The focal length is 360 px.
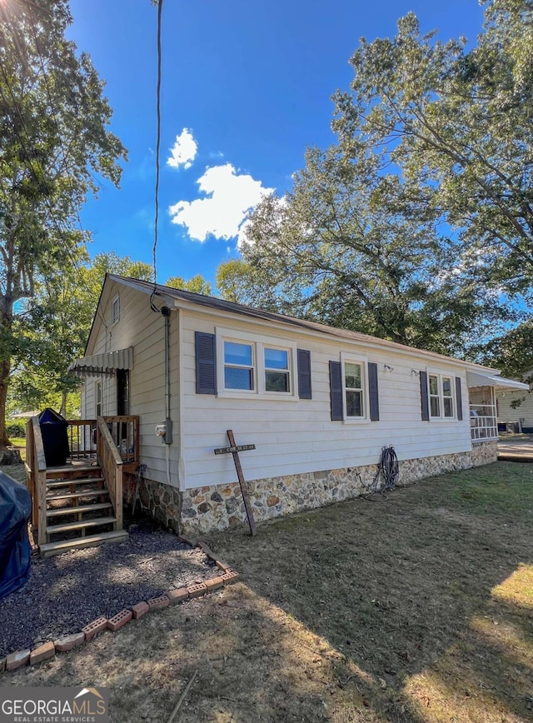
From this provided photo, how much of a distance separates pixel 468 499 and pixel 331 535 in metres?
3.76

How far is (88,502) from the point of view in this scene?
657cm

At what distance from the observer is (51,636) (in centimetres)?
278

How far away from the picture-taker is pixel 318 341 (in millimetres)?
7082

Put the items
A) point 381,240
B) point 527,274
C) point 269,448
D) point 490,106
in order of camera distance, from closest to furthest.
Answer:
1. point 269,448
2. point 490,106
3. point 527,274
4. point 381,240

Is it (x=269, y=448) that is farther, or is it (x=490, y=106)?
(x=490, y=106)

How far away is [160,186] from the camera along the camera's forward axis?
5.26m

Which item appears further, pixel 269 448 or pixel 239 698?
pixel 269 448

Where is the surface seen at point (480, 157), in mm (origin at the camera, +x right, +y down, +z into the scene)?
(9008, -8553, 14969)

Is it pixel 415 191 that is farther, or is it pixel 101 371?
pixel 415 191

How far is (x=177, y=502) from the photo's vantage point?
16.6 feet

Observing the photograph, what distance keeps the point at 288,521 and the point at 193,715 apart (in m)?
3.90

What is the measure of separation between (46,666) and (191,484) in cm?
263

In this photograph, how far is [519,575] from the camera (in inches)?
153

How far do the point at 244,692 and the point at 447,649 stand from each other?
1.57 metres

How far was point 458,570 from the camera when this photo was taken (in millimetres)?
4035

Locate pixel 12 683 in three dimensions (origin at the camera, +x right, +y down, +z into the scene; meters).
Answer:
(-1.65, 2.09, 2.32)

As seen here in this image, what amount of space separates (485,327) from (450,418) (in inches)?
418

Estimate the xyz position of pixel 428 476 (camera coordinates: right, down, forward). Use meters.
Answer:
(4.30, 3.04, 9.47)

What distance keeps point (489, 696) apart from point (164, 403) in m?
4.61

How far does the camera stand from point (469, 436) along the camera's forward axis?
11.2 m

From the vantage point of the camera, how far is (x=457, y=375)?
1098 centimetres

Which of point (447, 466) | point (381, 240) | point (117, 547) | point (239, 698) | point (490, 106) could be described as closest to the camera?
point (239, 698)
